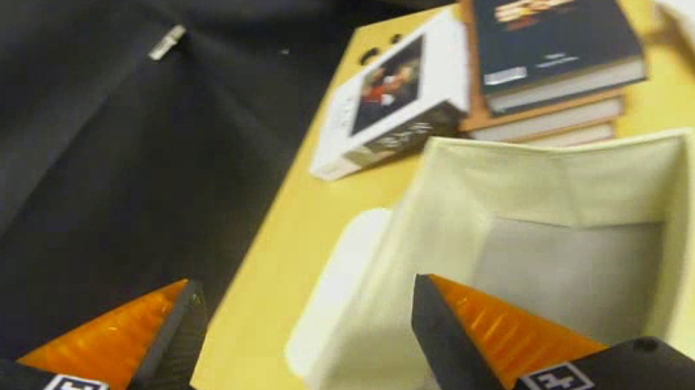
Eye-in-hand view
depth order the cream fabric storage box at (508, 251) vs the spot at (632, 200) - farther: cream fabric storage box at (508, 251)
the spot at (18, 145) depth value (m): 0.64
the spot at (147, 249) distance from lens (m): 0.85
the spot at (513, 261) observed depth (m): 0.40
